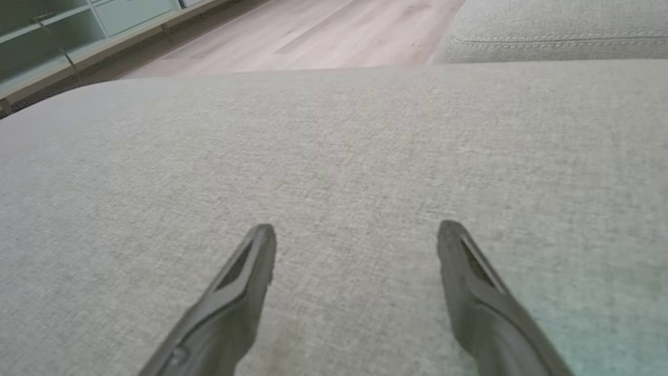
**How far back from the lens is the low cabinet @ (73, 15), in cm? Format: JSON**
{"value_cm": 180.6}

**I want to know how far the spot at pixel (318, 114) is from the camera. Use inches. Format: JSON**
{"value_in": 8.5}

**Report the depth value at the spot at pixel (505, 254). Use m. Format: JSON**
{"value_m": 0.106}

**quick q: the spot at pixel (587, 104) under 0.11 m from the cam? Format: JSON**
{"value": false}

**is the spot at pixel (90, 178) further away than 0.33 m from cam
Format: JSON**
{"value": false}

